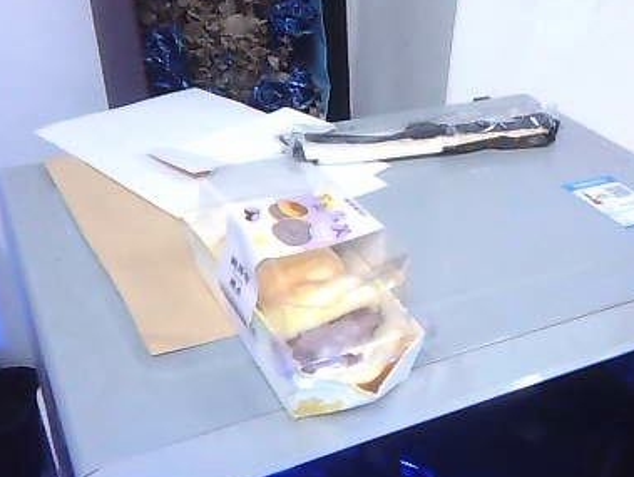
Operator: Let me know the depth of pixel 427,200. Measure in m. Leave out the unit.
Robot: 0.505
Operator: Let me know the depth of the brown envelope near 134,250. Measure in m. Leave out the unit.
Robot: 0.437
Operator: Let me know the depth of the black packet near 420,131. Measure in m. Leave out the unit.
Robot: 0.577
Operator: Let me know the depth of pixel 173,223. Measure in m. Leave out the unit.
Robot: 0.464
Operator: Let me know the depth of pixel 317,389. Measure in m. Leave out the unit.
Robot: 0.313
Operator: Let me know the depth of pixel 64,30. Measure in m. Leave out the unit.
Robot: 0.792
